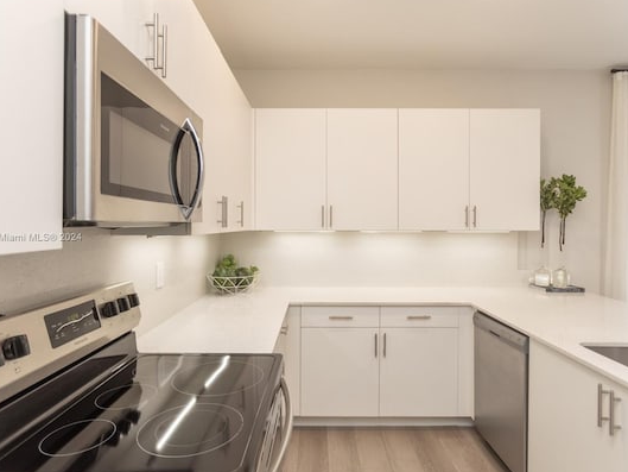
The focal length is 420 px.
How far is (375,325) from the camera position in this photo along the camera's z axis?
2.76 meters

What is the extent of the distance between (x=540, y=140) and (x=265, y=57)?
2167mm

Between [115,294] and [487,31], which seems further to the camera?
[487,31]

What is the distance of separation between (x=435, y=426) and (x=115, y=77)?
2.81m

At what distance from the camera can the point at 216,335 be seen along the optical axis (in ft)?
5.92

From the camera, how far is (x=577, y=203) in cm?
331

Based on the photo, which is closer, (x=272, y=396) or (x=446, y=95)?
(x=272, y=396)

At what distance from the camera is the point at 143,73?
3.39 ft

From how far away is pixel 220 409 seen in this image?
1.04 meters

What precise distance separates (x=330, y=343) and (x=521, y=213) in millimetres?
1608

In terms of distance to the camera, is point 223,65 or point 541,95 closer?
point 223,65

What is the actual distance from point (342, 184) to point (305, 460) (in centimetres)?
175

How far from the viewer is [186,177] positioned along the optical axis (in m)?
1.33

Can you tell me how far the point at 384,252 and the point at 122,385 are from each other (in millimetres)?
2375

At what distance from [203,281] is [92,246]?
1.44m

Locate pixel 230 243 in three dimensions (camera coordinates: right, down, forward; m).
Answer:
(-0.65, 0.06, 3.29)

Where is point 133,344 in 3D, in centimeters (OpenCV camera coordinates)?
(-63, 38, 147)

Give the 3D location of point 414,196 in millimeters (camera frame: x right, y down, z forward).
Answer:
(707, -275, 2983)

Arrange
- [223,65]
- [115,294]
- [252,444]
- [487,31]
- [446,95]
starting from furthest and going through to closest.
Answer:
[446,95], [487,31], [223,65], [115,294], [252,444]

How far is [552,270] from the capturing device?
129 inches

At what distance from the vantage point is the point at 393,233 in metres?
3.31

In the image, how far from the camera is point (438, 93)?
3.29 meters

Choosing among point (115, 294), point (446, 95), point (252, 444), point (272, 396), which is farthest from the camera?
point (446, 95)
